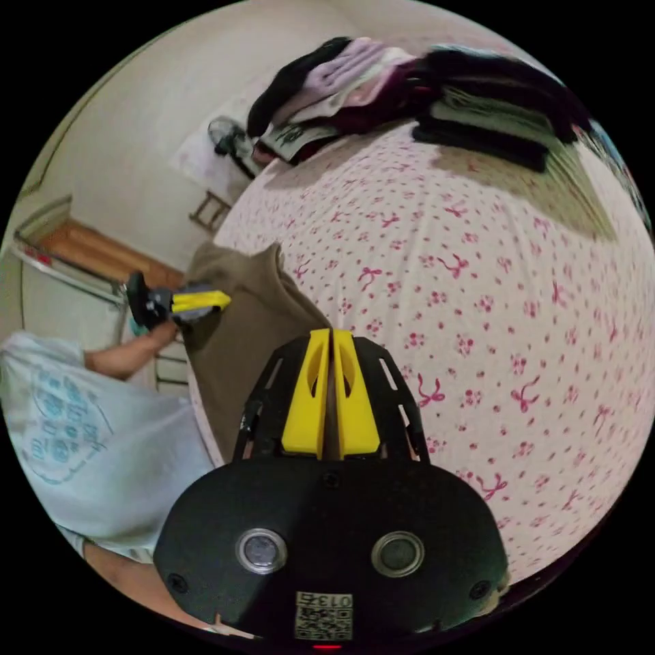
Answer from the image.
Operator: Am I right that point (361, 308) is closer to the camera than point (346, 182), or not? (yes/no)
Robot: Yes.
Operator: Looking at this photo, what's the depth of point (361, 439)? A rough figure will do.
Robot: 6 cm.
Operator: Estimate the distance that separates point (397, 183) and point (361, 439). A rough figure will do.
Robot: 33 cm.
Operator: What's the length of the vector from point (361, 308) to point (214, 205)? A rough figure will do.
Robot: 189 cm.
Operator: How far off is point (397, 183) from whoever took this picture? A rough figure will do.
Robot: 23 cm.
